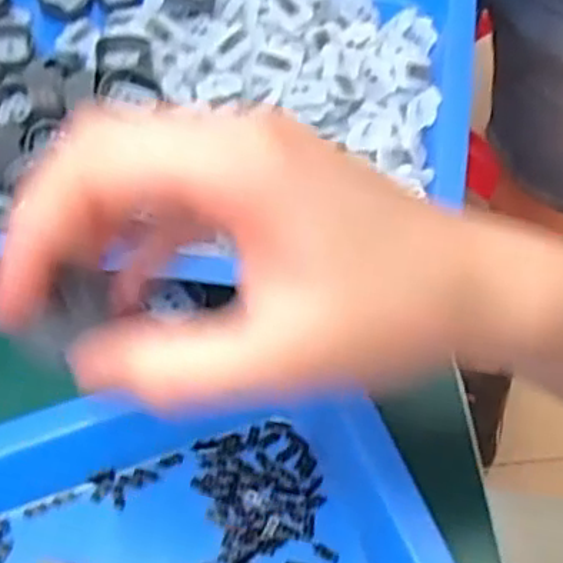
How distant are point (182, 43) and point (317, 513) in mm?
238

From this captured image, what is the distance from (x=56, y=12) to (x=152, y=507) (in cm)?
27.3

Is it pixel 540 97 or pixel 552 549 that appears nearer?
pixel 552 549

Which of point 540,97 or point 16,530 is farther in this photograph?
point 540,97

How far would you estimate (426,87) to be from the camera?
392 millimetres

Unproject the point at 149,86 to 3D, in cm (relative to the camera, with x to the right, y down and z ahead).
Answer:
(-5.8, -8.4, 37.6)

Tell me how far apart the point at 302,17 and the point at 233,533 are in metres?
0.243

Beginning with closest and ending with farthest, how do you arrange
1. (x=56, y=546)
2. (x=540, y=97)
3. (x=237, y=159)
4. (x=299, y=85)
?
(x=237, y=159) < (x=56, y=546) < (x=299, y=85) < (x=540, y=97)

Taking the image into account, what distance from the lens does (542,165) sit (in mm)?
751

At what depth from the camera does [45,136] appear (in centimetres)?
36.7

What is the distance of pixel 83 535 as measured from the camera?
0.964ft

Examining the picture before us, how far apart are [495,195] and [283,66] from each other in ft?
2.541

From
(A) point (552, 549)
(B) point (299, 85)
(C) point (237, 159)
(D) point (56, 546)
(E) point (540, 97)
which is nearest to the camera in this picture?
(C) point (237, 159)

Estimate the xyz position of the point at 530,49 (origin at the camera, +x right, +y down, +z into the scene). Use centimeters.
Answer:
(18.6, -17.2, 64.4)

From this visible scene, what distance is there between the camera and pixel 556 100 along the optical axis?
0.676 m

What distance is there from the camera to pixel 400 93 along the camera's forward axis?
15.38 inches

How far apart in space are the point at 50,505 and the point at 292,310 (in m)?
0.151

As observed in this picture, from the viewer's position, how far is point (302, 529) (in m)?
0.294

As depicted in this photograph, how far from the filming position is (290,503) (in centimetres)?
29.8

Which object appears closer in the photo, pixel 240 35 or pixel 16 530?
pixel 16 530

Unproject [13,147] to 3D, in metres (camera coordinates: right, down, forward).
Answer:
(-0.111, -0.055, 0.357)

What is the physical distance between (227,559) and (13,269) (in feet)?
0.452

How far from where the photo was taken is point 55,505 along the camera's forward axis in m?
0.300
